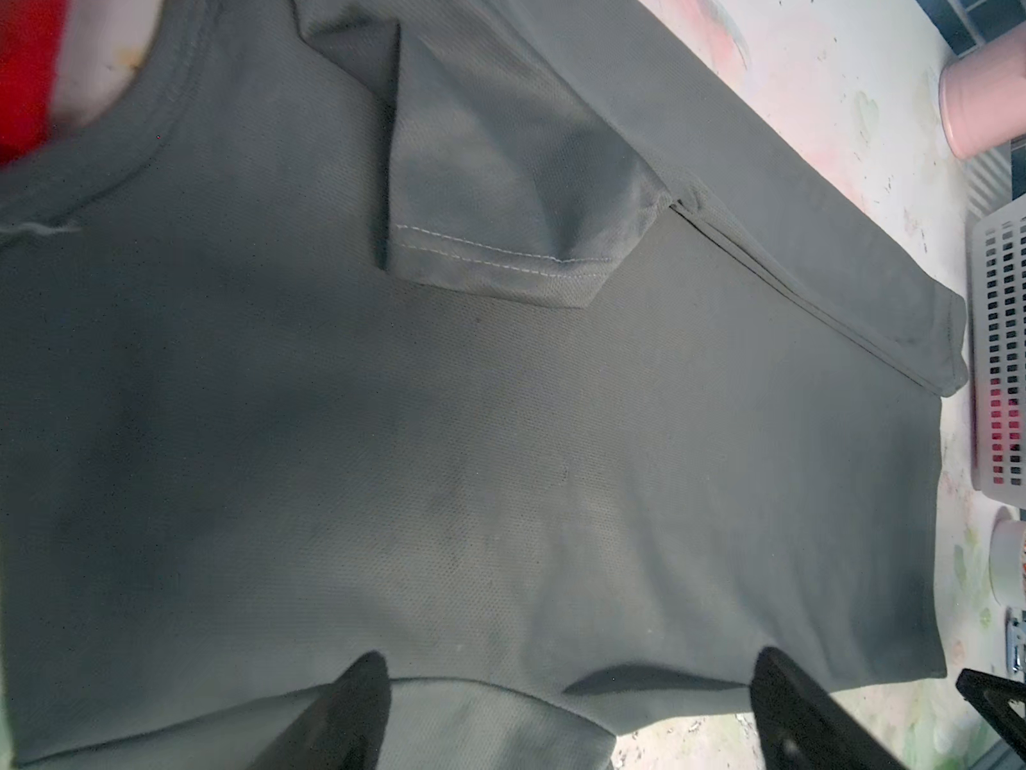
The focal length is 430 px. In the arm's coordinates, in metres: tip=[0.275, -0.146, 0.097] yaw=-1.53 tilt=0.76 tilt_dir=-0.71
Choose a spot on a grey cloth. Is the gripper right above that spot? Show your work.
Grey cloth: pixel (316, 458)
Where the gripper would land: (442, 574)
Gap right in the picture ≈ -0.043 m
Gap up in the picture ≈ 0.042 m
Picture right, in the arm's axes = (cos(yaw), sin(yaw)) = (cos(-1.53), sin(-1.53)) = (0.041, -0.999)
Picture up, in the arm's axes = (-sin(yaw), cos(yaw)) = (0.999, 0.041)
Move = gap right × picture right + gap up × picture up = -0.043 × (0.041, -0.999) + 0.042 × (0.999, 0.041) = (0.040, 0.045) m
Target = tip + move = (0.275, -0.146) + (0.040, 0.045) = (0.315, -0.101) m
Distance to move = √(0.040² + 0.045²) = 0.060 m
Lined up (within 0.02 m)? 0.060 ≥ 0.02, so no
